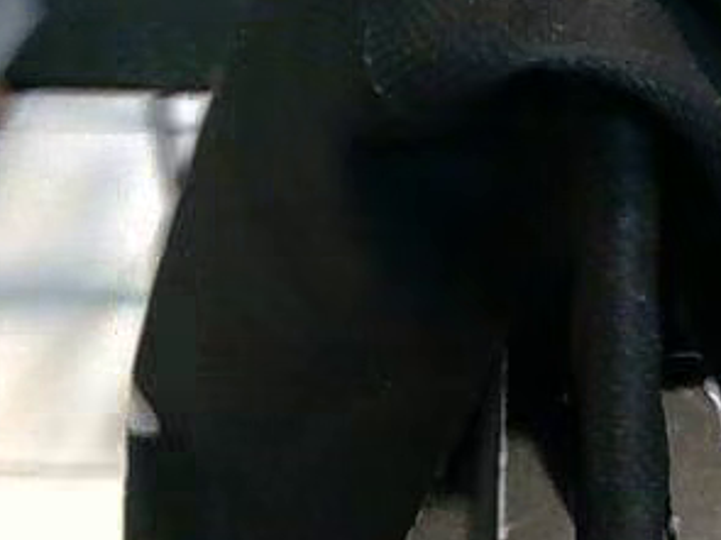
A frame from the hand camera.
If I'm looking through this camera, how far away is point (409,108)?
a) 48 mm b) 28 mm c) 81 mm
c) 81 mm
How far away from the viewer does point (306,387) sit?
a) 112 mm b) 52 mm
a) 112 mm
Point (443,296) vs point (688,477), which is nearer the lens?
a) point (443,296) b) point (688,477)
b) point (688,477)
